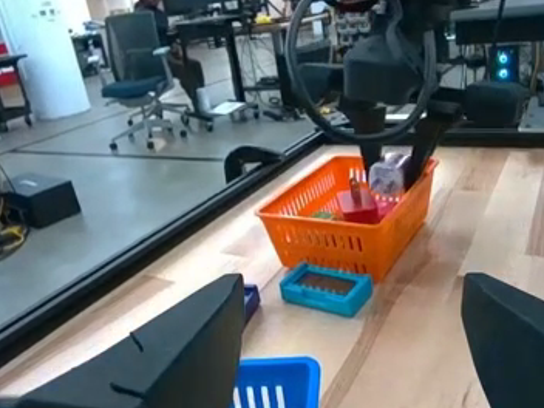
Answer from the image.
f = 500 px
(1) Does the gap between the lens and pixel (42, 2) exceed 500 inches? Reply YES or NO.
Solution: NO
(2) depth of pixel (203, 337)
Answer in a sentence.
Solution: In this image, the depth of pixel (203, 337) is roughly 3.1 inches.
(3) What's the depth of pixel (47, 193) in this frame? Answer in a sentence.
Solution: From the look of it, pixel (47, 193) is 125.0 inches from the camera.
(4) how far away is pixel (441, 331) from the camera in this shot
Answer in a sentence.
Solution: Relative to the camera, pixel (441, 331) sits at a depth of 12.7 inches.
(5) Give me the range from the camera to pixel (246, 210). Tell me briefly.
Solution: From the lens, pixel (246, 210) is about 22.6 inches away.
